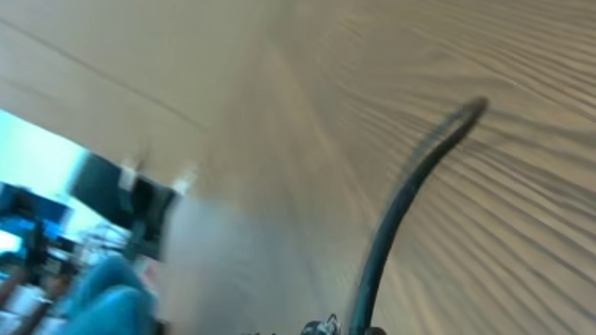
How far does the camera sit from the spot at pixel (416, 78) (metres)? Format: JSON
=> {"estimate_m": 0.393}
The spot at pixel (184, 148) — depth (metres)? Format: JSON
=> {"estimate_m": 1.067}
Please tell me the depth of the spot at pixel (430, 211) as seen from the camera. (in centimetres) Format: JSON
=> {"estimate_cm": 30.1}
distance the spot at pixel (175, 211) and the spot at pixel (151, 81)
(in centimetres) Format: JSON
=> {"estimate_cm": 25.0}
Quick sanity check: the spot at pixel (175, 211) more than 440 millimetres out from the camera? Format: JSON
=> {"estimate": true}
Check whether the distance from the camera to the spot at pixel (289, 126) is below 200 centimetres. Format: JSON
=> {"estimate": true}
